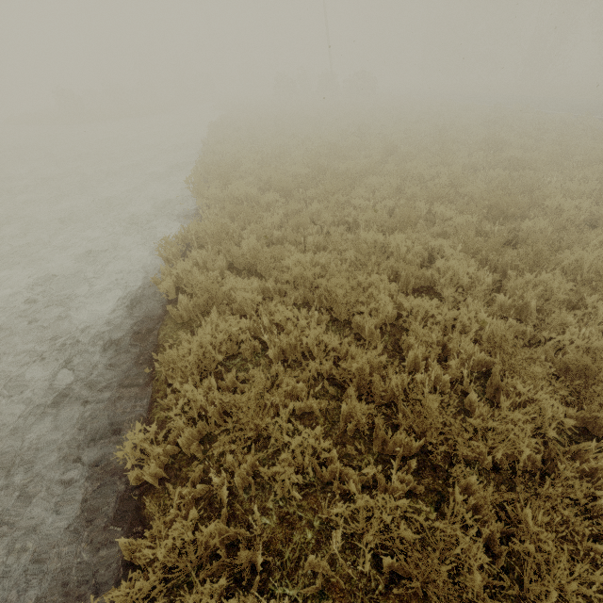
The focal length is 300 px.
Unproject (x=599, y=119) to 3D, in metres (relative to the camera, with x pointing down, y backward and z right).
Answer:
(-9.54, -15.77, 15.60)

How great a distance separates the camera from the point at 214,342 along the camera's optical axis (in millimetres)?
3693

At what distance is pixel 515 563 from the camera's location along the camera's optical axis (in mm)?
2240

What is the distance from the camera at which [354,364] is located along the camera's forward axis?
3109mm

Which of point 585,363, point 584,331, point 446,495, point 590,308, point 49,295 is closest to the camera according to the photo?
point 446,495

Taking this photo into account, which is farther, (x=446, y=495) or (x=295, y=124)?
(x=295, y=124)

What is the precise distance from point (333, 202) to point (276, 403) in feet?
16.0

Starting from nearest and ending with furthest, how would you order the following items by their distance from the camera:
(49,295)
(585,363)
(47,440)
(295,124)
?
(585,363), (47,440), (49,295), (295,124)

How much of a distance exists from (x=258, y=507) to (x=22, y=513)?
217 centimetres

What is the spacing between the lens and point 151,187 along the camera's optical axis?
10961mm

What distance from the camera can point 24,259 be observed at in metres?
6.83

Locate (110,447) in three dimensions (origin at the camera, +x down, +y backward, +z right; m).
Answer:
(1.52, -3.15, -1.99)

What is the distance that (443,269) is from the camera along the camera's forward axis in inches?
186

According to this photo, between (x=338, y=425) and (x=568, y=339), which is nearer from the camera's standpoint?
(x=338, y=425)

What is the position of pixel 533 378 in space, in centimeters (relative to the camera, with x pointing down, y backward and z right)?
(77, -301, 232)

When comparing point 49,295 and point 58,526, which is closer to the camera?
point 58,526

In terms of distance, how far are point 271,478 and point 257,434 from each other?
57 centimetres

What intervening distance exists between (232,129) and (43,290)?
14.7m

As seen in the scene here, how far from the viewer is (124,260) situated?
6.57 meters

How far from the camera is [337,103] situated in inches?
1054
